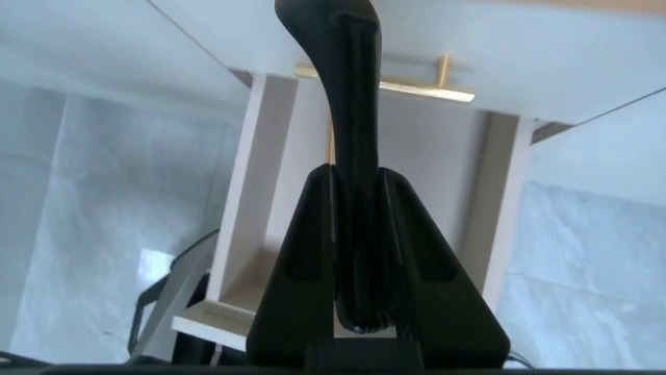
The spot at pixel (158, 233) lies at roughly 104.3 cm from the camera.
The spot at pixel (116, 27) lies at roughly 34.0 cm from the camera.
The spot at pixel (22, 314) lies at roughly 113.9 cm from the camera.
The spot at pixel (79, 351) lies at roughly 110.0 cm from the camera.
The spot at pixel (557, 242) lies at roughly 88.3 cm from the camera.
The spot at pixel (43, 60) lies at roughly 53.5 cm from the camera.
